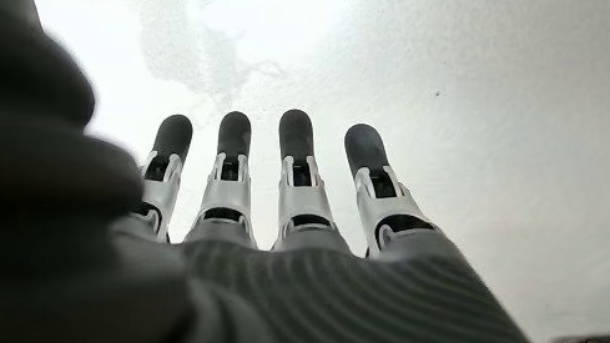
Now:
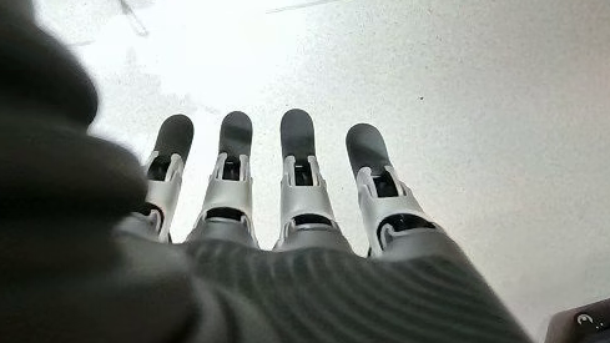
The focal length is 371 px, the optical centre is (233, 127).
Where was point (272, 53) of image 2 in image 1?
[284, 29]
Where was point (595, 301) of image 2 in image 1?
[601, 331]
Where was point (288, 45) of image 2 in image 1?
[301, 23]
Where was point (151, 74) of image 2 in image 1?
[164, 36]
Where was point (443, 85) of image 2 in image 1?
[462, 84]
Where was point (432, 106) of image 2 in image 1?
[446, 105]
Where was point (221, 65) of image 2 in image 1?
[231, 36]
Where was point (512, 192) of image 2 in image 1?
[523, 207]
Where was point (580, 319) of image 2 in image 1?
out of view
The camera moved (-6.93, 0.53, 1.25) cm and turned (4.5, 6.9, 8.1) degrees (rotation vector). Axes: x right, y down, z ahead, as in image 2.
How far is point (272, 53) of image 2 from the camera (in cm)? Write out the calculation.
Match in image 1: (284, 29)
Lens distortion: small
Corrected for the turn = (284, 29) rotated by (-4.5, -6.9, -8.1) degrees = (227, 57)
Parallax in x = 227 - 272 = -45 px
Pixels from centre = 227 - 233 = -6 px
Depth = (focal length * move right - pixels from centre * move ahead) / parallax = (371 * (-6.93) - (-6) * 1.25) / (-45) = (-2571.03 - (-7.5)) / (-45) = -2563.53 / (-45) = 57.0 cm
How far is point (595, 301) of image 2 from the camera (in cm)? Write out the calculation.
Match in image 1: (601, 331)
Lens distortion: too large to triangulate
Depth ≈ 83.4 cm
